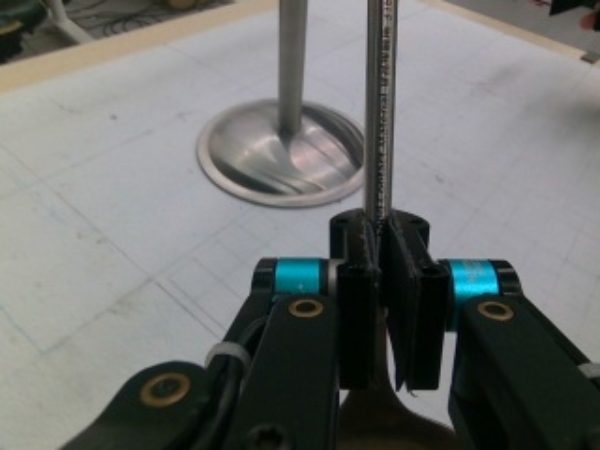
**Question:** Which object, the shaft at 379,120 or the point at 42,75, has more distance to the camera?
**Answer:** the point at 42,75

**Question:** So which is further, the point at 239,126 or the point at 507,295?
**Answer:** the point at 239,126

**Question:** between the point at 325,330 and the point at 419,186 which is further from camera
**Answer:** the point at 419,186

